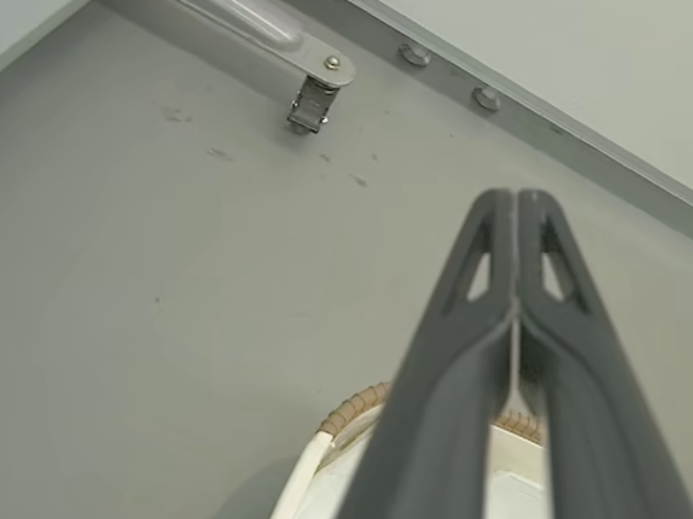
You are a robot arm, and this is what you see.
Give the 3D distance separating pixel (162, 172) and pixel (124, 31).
15.9 cm
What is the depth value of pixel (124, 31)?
67.2 cm
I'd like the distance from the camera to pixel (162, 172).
61.4 cm
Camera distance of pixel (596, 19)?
63.5 cm
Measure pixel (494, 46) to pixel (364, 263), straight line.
27.1 cm
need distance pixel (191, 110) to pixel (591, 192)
46.4 cm
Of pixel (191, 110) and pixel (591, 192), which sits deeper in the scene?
pixel (591, 192)
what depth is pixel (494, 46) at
69.9 cm
